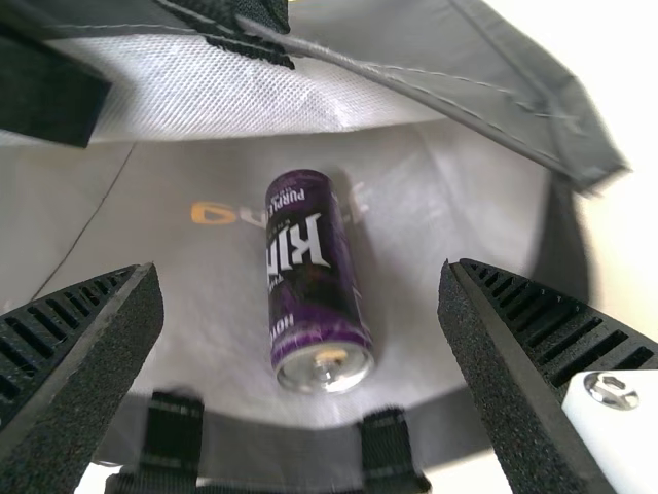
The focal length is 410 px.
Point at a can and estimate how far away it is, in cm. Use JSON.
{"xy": [319, 331], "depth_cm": 20.7}
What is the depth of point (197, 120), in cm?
13.3
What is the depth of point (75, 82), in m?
0.111
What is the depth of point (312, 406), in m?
0.241
